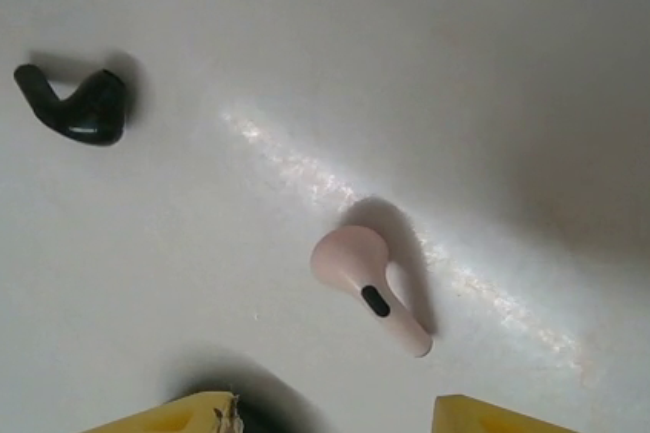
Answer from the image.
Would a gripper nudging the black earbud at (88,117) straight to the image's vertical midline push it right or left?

right

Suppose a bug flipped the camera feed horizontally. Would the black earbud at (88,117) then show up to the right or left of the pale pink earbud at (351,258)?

right

